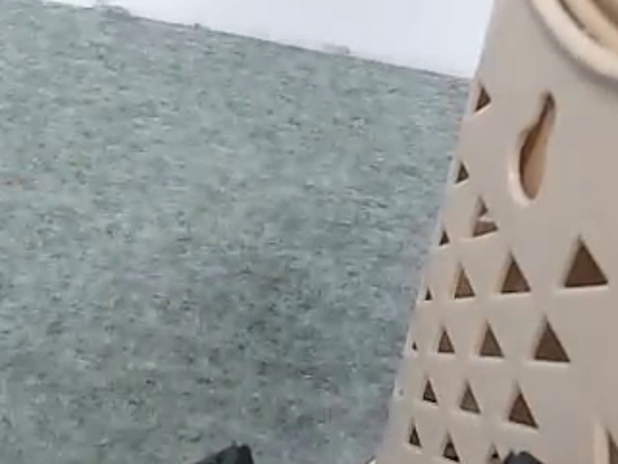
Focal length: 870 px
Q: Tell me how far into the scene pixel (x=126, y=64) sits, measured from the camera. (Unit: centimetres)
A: 33.2 centimetres
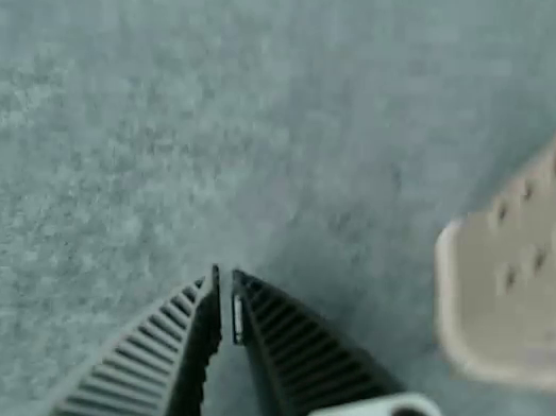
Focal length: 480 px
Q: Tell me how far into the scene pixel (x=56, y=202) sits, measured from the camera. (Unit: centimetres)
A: 15.7 centimetres
